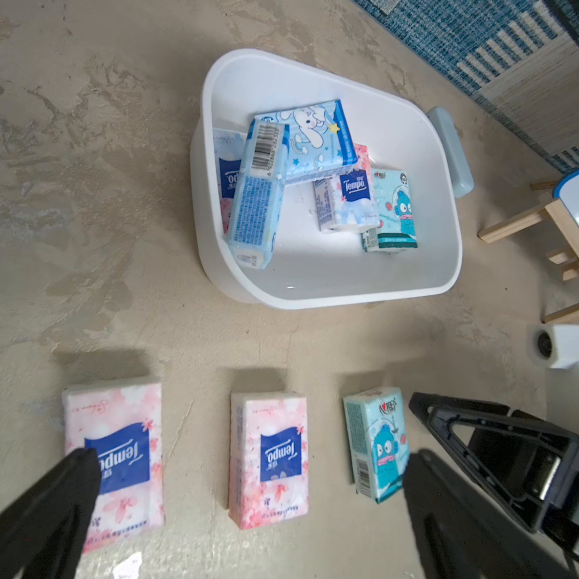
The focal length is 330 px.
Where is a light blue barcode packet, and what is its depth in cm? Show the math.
Pixel: (262, 175)
Edge pixels: (235, 189), (282, 198)
Size in the image = √((282 − 235)² + (198 − 189)²) = 48 px
Actual size ≈ 2.6 cm
Depth = focal length × actual size ÷ size in the image = 330 × 2.6 ÷ 48 = 17.9 cm
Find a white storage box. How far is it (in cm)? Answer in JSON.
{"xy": [320, 272], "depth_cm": 28.7}
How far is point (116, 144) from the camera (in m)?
0.224
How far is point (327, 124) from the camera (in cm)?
25.9
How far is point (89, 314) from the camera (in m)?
0.201
